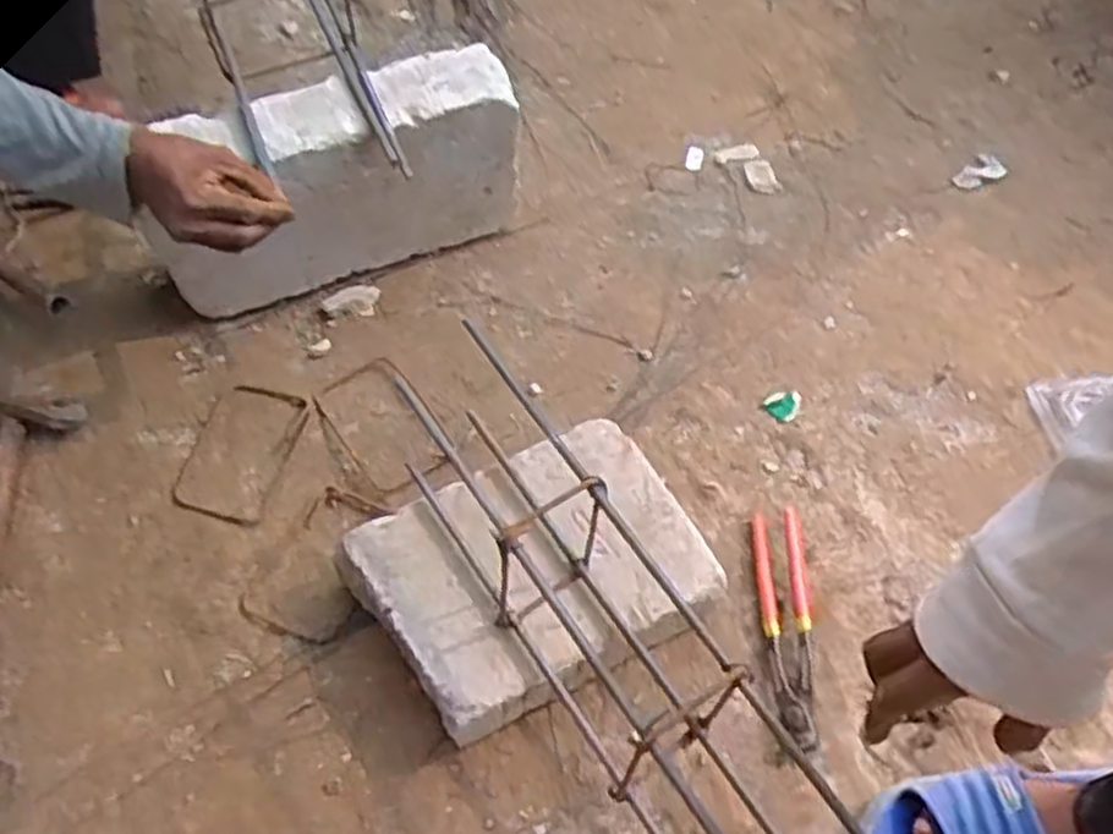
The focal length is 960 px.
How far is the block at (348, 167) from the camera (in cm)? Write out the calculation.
Edge pixels: (139, 226), (517, 127)
Real span ≈ 41.0 cm
Span in pixels = √((517 − 139)² + (226 − 127)²) = 391 px
Distance from the camera = focal length × real span ÷ span in pixels = 960 × 41.0 ÷ 391 = 100.7 cm
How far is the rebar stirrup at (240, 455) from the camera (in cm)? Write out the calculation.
Edge pixels: (271, 388), (209, 517)
Real span ≈ 13.8 cm
Span in pixels = √((271 − 209)² + (517 − 388)²) = 143 px
Distance from the camera = focal length × real span ÷ span in pixels = 960 × 13.8 ÷ 143 = 92.6 cm
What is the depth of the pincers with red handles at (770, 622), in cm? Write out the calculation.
Edge pixels: (783, 512), (812, 751)
Real span ≈ 21.7 cm
Span in pixels = √((812 − 783)² + (751 − 512)²) = 241 px
Distance from the camera = focal length × real span ÷ span in pixels = 960 × 21.7 ÷ 241 = 86.4 cm
